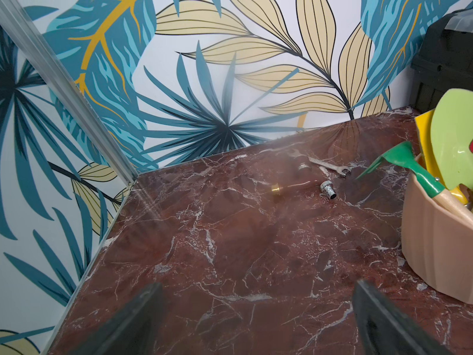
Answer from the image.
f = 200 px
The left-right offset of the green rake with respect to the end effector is 15.0 cm right.
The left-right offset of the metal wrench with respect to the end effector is 14.8 cm right.
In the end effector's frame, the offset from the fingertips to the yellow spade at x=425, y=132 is 18.0 cm right, 3.2 cm up and 14.7 cm forward.
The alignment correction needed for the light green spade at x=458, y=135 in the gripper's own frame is 22.1 cm right and 2.8 cm up.
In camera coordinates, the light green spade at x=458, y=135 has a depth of 21.6 cm.
